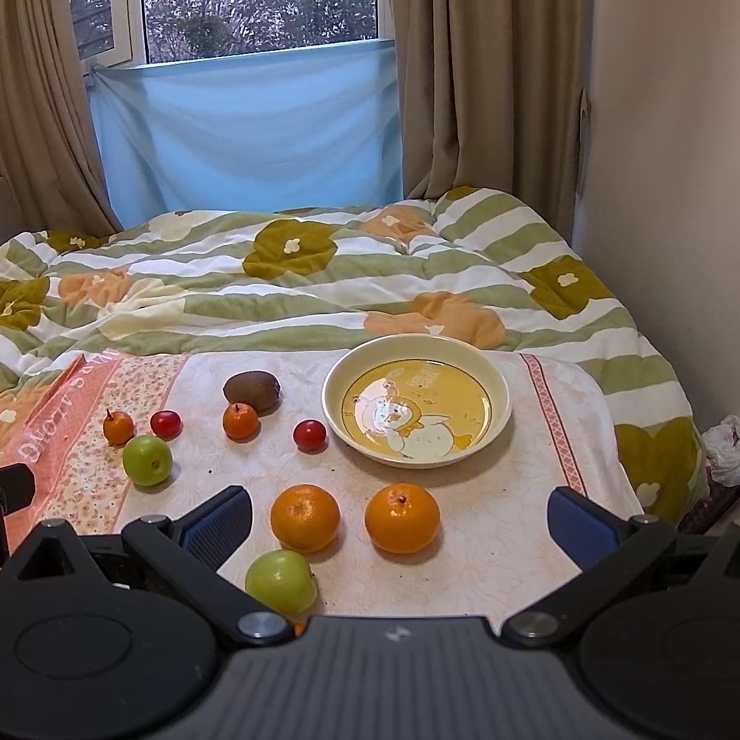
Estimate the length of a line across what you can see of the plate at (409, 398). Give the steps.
Real span: about 19.7 cm
Opposite edges: (322, 401), (509, 401)
Span in pixels = 509 - 322 = 187 px
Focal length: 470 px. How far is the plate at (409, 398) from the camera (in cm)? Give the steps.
Distance from the camera = focal length * real span / span in pixels = 470 * 19.7 / 187 = 49.5 cm
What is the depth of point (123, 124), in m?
1.318
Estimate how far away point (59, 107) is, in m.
1.064
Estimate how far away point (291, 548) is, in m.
0.367
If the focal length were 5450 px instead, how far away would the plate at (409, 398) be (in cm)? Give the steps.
Distance from the camera = focal length * real span / span in pixels = 5450 * 19.7 / 187 = 574.1 cm
